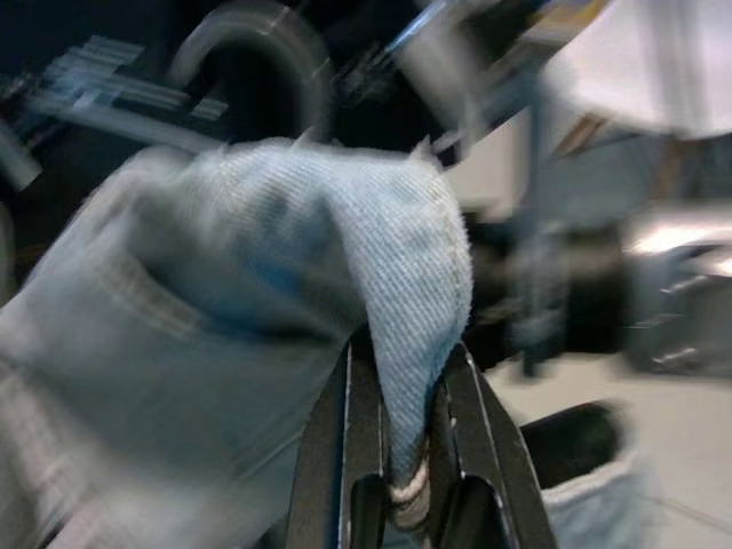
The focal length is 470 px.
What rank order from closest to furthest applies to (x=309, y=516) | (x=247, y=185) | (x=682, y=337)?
(x=309, y=516) → (x=247, y=185) → (x=682, y=337)

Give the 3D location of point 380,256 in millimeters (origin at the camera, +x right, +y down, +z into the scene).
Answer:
(2, -2, 76)

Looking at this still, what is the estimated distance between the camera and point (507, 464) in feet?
0.221

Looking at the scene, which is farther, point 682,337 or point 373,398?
point 682,337

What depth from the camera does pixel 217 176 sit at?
0.098 meters

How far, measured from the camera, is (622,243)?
0.559 ft

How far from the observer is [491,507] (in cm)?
6.5

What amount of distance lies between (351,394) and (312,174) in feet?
0.131

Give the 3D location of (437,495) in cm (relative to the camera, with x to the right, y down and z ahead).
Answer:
(1.1, 3.5, 7.3)

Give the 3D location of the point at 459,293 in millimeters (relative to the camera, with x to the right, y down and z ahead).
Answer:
(15, 4, 77)

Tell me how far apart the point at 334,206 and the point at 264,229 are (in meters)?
0.021

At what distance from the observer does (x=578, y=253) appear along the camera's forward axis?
17.5 centimetres

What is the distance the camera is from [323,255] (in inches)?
3.74

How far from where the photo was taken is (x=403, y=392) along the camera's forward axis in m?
0.075

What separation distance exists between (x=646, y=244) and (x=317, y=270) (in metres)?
0.126

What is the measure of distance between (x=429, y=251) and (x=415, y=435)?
0.099 feet

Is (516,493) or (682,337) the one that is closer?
(516,493)

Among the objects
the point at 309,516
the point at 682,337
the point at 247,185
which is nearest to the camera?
the point at 309,516

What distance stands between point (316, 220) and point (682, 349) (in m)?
0.145

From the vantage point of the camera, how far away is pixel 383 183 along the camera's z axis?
0.080 meters

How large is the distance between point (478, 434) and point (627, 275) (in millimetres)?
122

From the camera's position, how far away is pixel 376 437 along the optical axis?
6.9 centimetres
